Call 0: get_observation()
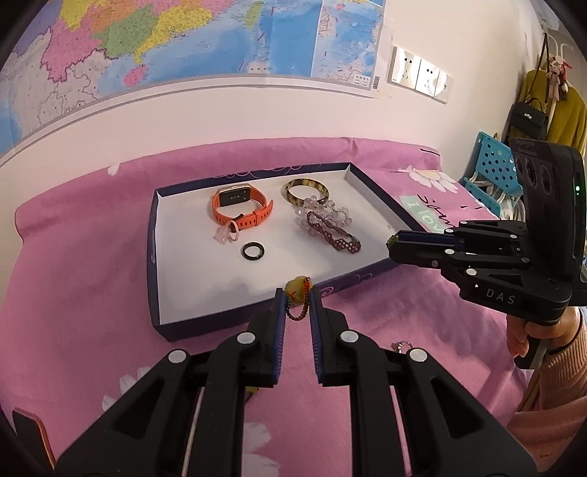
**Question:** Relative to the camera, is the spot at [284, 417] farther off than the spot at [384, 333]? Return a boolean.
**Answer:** false

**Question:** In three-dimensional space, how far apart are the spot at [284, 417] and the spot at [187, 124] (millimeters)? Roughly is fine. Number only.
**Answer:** 375

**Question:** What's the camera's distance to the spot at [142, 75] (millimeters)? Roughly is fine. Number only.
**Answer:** 198

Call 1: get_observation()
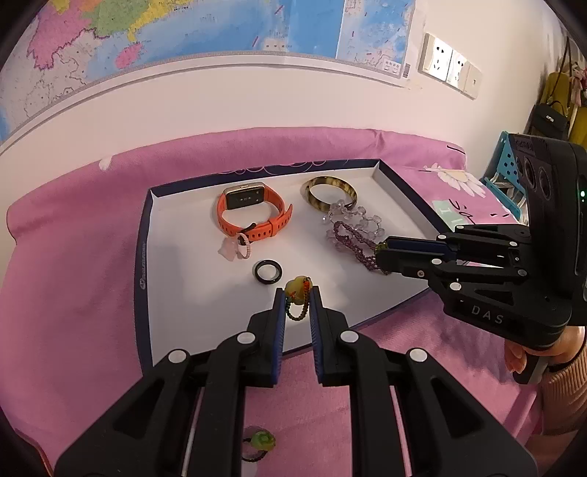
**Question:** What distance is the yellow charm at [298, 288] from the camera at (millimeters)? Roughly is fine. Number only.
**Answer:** 125

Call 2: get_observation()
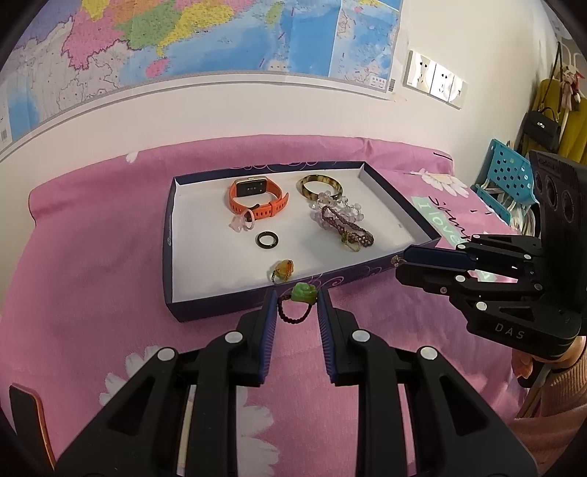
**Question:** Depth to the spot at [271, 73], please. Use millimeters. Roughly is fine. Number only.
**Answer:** 283

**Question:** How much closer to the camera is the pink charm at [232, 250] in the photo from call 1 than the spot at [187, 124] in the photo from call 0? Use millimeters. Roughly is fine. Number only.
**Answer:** 97

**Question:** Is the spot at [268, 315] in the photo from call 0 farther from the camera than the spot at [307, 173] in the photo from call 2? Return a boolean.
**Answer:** false

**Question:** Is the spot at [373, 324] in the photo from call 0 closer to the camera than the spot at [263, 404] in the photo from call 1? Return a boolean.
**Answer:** false

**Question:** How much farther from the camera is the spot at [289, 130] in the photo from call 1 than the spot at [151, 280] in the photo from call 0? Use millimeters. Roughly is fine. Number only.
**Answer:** 144

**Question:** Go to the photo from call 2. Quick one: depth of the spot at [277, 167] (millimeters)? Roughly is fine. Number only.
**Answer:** 305

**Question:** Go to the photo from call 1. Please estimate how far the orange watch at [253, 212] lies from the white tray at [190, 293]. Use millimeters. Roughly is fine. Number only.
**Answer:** 104

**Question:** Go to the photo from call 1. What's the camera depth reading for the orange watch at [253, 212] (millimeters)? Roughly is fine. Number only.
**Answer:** 227

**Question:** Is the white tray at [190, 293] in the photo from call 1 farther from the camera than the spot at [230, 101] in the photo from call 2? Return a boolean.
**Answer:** false

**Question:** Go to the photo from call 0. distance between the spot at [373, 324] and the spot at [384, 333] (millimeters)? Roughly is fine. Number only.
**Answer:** 14

